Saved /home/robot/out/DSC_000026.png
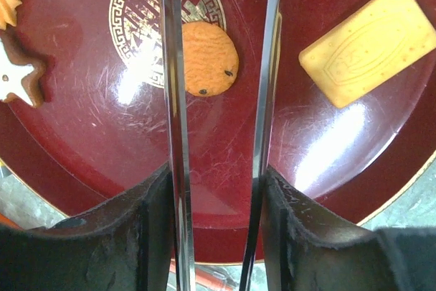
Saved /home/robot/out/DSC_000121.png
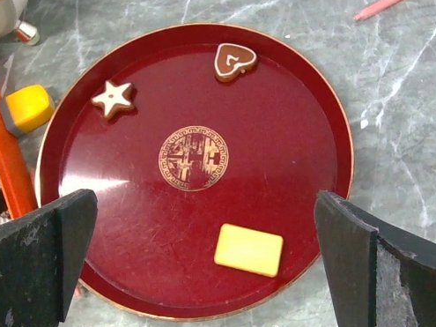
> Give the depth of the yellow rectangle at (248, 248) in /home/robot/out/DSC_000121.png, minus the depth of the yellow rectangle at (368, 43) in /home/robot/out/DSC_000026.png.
19.0 centimetres.
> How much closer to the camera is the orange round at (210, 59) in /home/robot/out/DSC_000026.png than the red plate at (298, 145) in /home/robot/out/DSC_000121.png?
21.0 centimetres.
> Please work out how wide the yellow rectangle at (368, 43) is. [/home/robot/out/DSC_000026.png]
3.5 centimetres.
